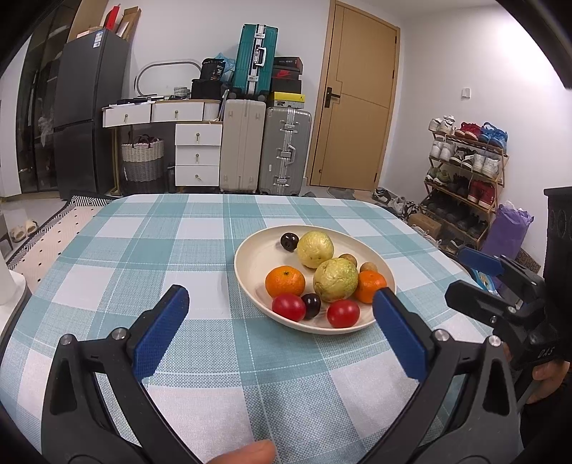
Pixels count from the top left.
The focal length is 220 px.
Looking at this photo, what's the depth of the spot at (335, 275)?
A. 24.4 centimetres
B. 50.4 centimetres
A.
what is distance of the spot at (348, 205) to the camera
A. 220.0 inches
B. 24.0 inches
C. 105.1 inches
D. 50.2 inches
B.
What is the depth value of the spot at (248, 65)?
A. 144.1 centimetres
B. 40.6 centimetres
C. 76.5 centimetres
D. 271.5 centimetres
A.
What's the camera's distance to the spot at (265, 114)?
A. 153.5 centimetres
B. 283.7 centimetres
A.
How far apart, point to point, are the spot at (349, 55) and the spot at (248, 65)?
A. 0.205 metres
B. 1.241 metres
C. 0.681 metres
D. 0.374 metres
B.
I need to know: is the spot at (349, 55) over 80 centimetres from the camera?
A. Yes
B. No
A.
